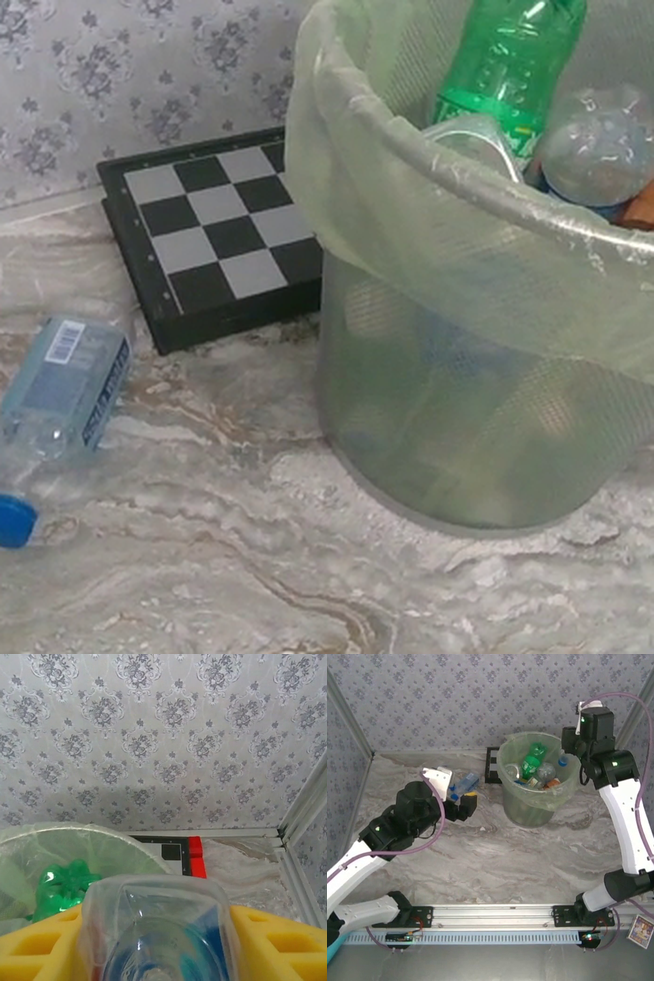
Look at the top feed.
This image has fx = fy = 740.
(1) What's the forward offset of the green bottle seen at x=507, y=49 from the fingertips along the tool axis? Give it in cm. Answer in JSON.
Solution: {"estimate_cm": 31}
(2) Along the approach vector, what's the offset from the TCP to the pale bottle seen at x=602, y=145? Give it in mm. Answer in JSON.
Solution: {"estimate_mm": 304}
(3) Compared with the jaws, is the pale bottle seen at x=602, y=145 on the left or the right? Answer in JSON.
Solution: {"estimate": "right"}
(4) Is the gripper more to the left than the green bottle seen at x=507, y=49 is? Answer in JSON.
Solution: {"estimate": true}
